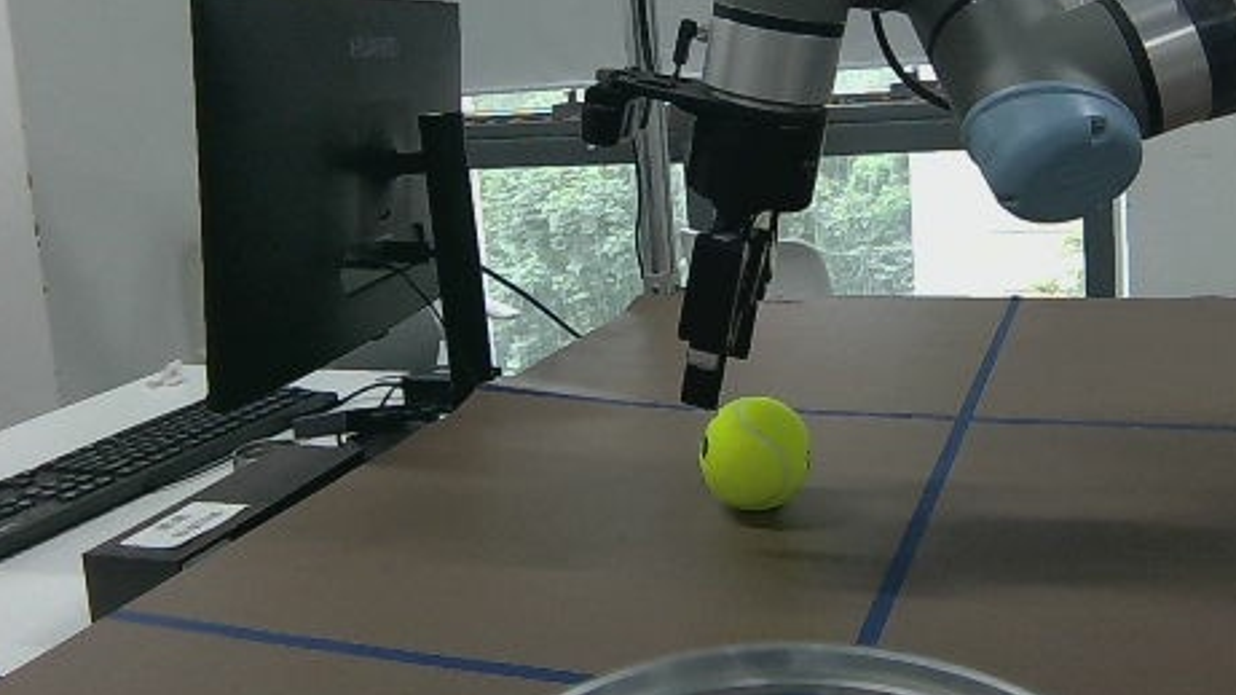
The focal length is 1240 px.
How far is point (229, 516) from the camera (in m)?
0.901
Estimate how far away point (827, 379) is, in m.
1.004
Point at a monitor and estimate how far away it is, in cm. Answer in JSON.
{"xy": [331, 127], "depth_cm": 106.8}
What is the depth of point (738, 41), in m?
0.651
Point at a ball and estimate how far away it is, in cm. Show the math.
Location: (754, 460)
Endpoints: (754, 398), (754, 511)
Size in pixels = 511 - 398 = 113 px
Physical size ~ 6.6 cm
Distance = focal length * physical size / size in pixels = 1240 * 6.6 / 113 = 72.4 cm
